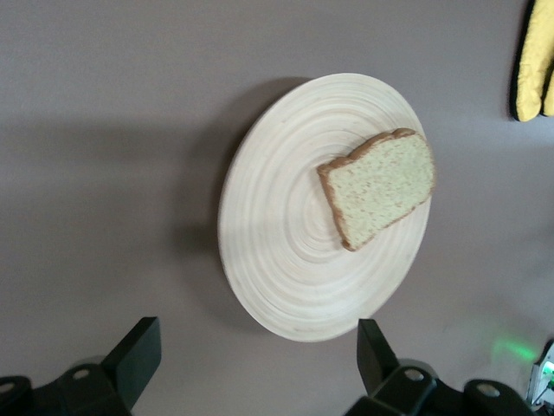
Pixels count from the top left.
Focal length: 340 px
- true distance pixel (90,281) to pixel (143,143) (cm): 12.7
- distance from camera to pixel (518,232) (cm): 74.6
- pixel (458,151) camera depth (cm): 54.6
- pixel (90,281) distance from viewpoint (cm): 28.7
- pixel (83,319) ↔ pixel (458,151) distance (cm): 56.4
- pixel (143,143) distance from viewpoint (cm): 28.6
